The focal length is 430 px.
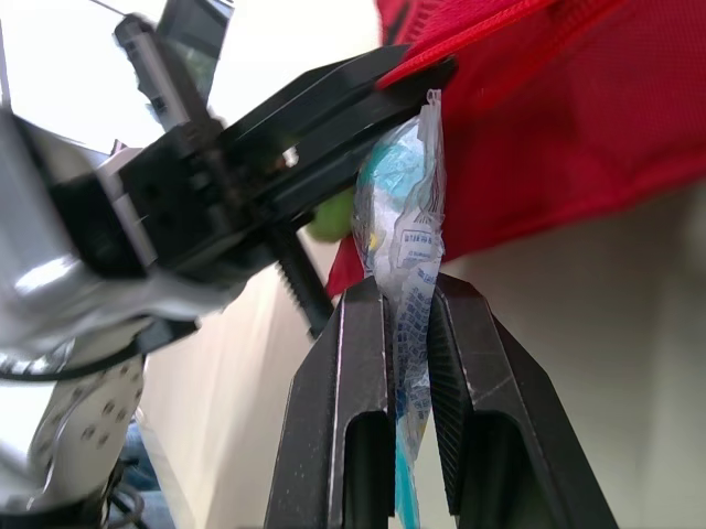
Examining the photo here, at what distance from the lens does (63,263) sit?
9.5 centimetres

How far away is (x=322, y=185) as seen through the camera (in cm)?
12.5

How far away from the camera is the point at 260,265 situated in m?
0.149

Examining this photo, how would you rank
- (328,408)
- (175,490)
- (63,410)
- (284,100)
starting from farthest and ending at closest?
(175,490) → (63,410) → (284,100) → (328,408)

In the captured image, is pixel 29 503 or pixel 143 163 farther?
pixel 29 503

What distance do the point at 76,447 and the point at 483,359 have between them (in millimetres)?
228

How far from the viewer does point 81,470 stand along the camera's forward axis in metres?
0.219

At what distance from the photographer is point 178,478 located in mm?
359

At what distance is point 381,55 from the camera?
0.112 m

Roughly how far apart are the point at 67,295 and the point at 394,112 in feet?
0.294

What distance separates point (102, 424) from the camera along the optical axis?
220mm

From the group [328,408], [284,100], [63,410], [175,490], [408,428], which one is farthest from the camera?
[175,490]

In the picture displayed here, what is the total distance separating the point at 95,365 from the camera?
0.568ft

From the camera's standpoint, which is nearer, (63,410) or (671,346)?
(671,346)

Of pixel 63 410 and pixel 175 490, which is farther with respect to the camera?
pixel 175 490

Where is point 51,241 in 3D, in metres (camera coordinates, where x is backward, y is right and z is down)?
(-0.094, -0.067, -0.005)

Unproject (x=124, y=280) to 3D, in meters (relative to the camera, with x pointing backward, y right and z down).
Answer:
(-0.113, -0.061, 0.004)

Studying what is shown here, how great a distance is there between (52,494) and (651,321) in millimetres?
267

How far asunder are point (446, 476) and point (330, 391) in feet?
0.081

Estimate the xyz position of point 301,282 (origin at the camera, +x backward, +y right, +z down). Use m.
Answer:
(-0.147, -0.018, 0.006)

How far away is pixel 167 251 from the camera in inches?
4.85

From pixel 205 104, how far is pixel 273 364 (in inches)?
6.93

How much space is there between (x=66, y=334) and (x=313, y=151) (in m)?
0.078
